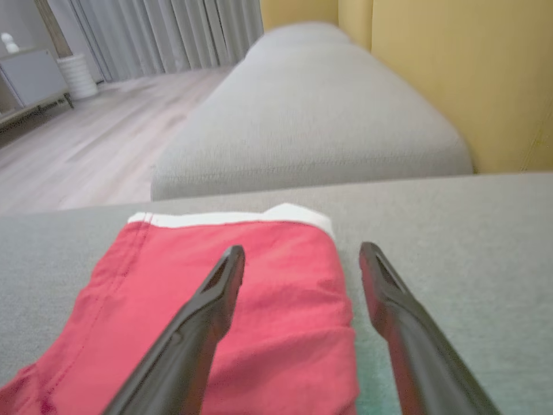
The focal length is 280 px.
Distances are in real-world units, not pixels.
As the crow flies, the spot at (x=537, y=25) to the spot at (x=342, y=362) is 0.47 meters.
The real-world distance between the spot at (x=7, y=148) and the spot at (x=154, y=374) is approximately 2.64 meters.
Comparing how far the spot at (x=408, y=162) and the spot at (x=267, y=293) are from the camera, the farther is the spot at (x=408, y=162).
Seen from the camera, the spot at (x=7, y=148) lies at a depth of 1.99 meters.
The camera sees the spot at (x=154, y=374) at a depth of 0.06 meters.
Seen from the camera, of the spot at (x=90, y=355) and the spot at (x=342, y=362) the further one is the spot at (x=90, y=355).
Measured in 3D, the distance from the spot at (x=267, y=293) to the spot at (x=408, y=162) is 0.37 meters.
